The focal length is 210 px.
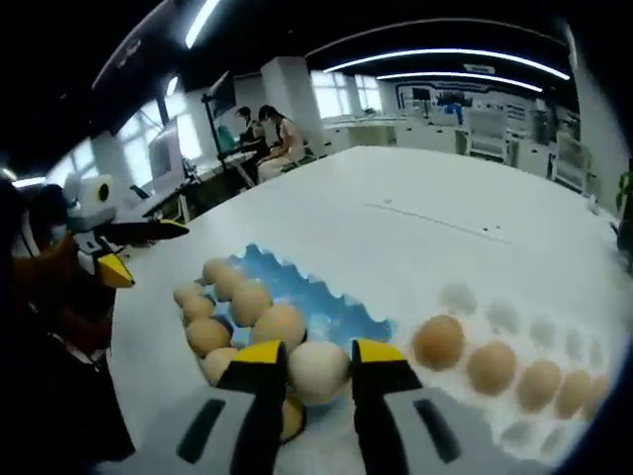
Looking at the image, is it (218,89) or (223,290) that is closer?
(223,290)

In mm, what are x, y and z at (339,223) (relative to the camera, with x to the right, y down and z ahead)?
(36, -39, 363)

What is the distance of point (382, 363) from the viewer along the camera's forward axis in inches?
3.00

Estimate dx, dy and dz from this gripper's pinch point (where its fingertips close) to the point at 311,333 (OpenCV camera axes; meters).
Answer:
(-0.018, 0.016, 0.028)

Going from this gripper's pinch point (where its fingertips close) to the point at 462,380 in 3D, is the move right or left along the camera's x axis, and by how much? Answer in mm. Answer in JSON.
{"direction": "right", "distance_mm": 88}

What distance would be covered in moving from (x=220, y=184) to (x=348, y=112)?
4.811 meters

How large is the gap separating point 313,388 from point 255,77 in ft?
17.673

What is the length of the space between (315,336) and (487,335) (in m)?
0.165

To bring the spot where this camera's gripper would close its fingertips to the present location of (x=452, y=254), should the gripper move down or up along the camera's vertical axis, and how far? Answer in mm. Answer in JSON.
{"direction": "up", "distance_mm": 42}

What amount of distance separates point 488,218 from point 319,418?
0.396 m

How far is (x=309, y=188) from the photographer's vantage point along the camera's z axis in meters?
0.554

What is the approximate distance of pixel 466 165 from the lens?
21.70 inches

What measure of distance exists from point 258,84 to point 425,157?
4.790 meters

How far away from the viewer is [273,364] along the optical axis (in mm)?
78

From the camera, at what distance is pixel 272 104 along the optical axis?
11.565 ft

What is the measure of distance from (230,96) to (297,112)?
8.986ft

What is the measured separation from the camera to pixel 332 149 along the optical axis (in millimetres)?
3186

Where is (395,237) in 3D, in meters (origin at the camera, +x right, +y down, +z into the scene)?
(0.114, -0.011, 0.296)

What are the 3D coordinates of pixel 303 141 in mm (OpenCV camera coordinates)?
(-176, -1153, 2096)

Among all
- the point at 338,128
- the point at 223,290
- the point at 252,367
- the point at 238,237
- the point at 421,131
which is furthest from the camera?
the point at 338,128

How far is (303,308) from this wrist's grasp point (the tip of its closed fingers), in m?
0.074

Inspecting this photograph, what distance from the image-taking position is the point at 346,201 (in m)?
0.437

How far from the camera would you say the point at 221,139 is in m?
1.457

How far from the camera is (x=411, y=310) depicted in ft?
0.621

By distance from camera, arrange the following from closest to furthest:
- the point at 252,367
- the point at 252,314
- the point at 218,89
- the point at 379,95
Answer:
the point at 252,367, the point at 252,314, the point at 218,89, the point at 379,95

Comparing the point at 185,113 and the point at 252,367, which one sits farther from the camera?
the point at 185,113

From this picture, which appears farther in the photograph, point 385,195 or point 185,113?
point 185,113
